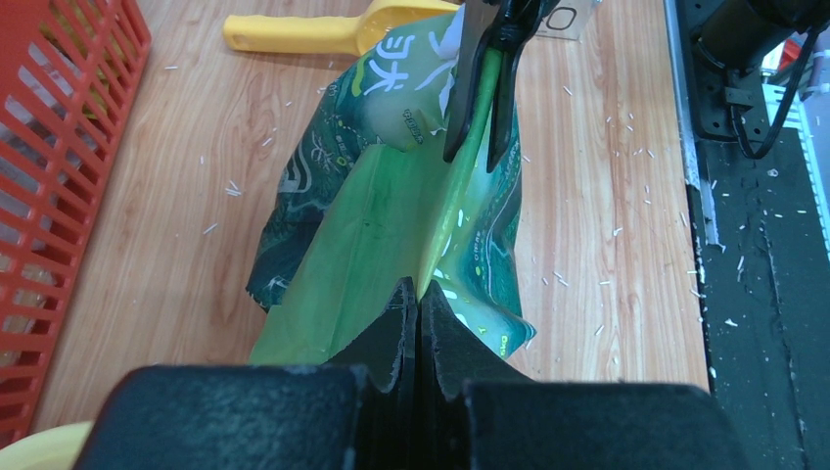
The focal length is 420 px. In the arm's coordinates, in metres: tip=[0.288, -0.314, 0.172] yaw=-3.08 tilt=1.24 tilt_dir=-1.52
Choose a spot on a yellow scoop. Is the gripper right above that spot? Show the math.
Yellow scoop: at (324, 34)
Where the gripper would land: (418, 288)
Gap right in the image ≈ -0.072 m
Gap up in the image ≈ 0.235 m
Image right, in the arm's axes = (cos(yaw), sin(yaw)) = (cos(-3.08), sin(-3.08)) = (-0.998, -0.062)
Image up, in the arm's axes = (-sin(yaw), cos(yaw)) = (0.062, -0.998)
Move = gap right * image right + gap up * image up = -0.072 * (-0.998, -0.062) + 0.235 * (0.062, -0.998) = (0.086, -0.230) m
New position = tip + move = (0.288, -0.314) + (0.086, -0.230) = (0.374, -0.544) m
Length of the move = sqrt(0.086^2 + (-0.230)^2) = 0.246 m
Lined up (within 0.02 m)? 0.246 >= 0.02, so no
